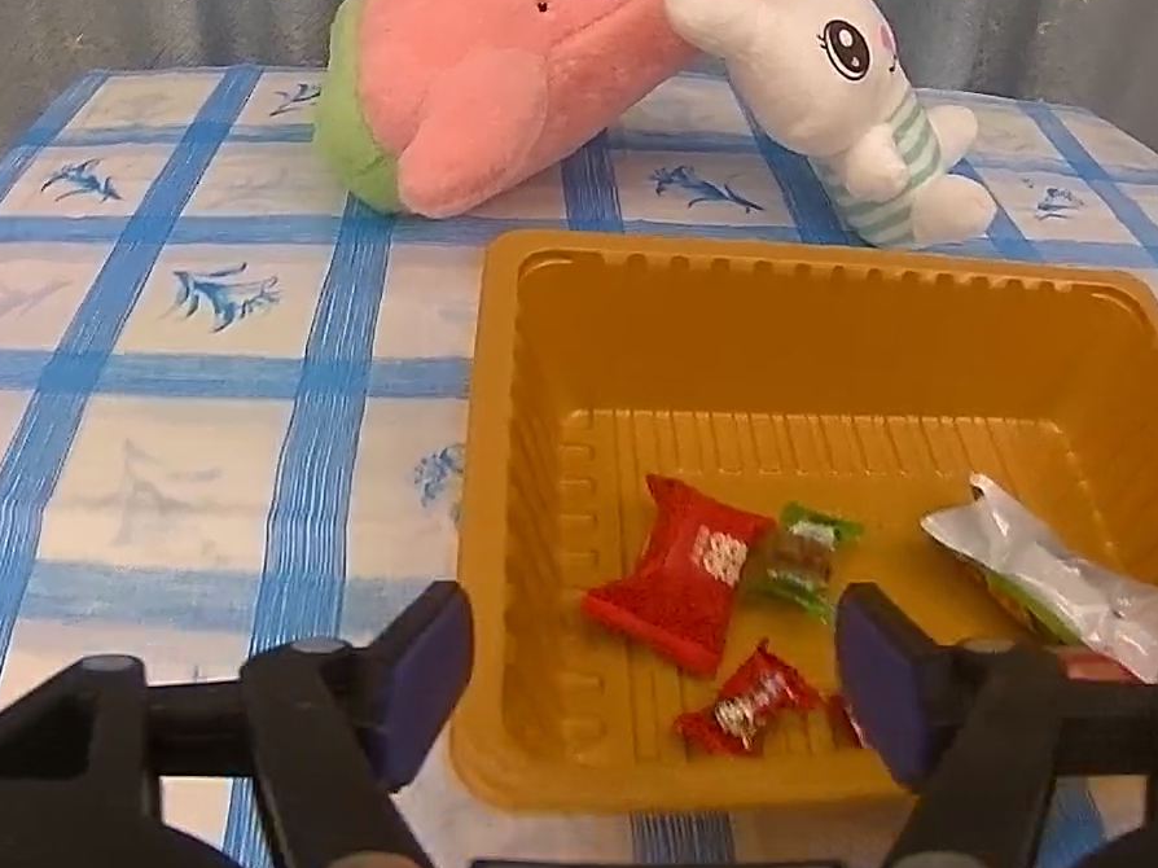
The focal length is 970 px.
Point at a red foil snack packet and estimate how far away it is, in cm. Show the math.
Position in the image: (672, 601)
Edges: (645, 644), (709, 496)
Apparent size = √((709 − 645)² + (644 − 496)²) = 161 px
Real size ≈ 5.2 cm
Distance = focal length × real size / apparent size = 970 × 5.2 / 161 = 31.3 cm
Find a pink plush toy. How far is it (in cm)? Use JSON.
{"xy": [486, 57], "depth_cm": 40.4}
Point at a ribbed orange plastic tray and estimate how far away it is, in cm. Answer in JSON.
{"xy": [766, 373], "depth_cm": 37.1}
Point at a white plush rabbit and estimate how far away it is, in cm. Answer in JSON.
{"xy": [810, 52], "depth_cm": 40.6}
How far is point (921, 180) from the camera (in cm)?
45.6
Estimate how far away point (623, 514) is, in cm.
33.4
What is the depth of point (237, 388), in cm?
36.1
